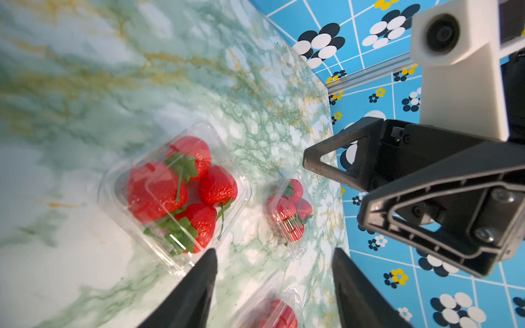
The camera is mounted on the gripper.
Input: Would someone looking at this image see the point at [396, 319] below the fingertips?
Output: yes
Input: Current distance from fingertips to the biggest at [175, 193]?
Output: 9.9 cm
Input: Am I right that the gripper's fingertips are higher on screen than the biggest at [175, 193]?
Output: no
